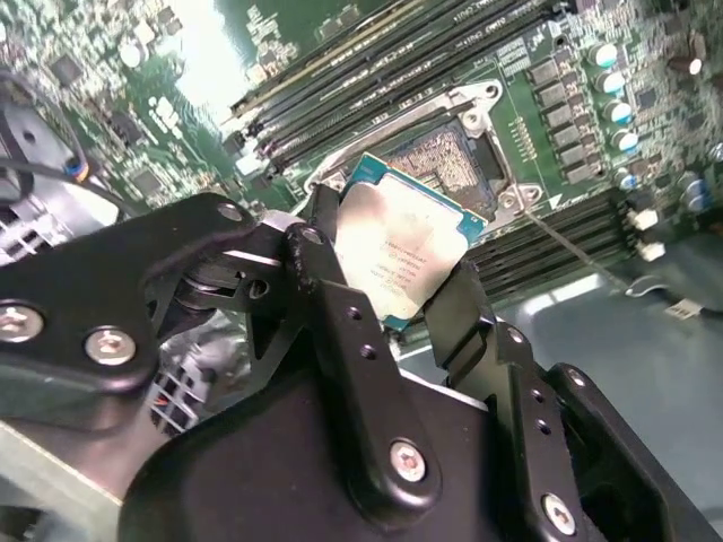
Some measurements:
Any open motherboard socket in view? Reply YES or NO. YES
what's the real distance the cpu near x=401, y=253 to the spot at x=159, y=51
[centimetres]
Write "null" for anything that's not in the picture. roughly 15 centimetres
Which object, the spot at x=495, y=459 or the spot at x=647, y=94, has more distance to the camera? the spot at x=647, y=94
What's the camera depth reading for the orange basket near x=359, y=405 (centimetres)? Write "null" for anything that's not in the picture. null
